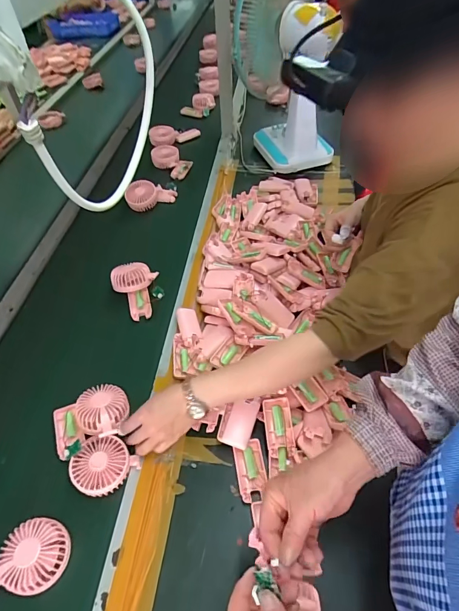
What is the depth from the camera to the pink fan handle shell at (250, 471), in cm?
60.7
